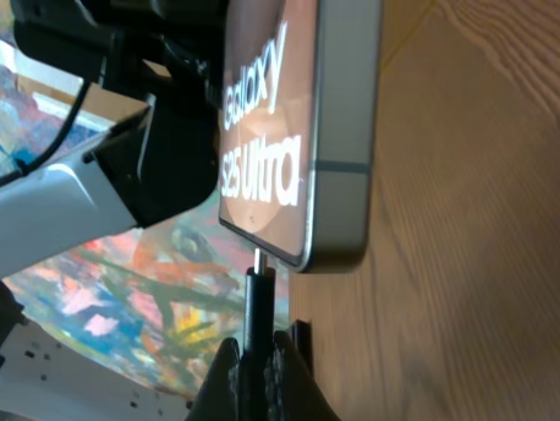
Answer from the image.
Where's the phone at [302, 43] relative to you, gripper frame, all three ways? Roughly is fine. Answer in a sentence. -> In the tool frame, the phone at [302, 43] is offset from the fingertips by 9 millimetres to the right, 70 millimetres up and 12 millimetres back.
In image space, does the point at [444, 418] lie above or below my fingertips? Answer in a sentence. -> In the camera image, the point at [444, 418] is below the fingertips.
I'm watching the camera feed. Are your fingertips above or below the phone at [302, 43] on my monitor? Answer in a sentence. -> In the photo, the fingertips are below the phone at [302, 43].
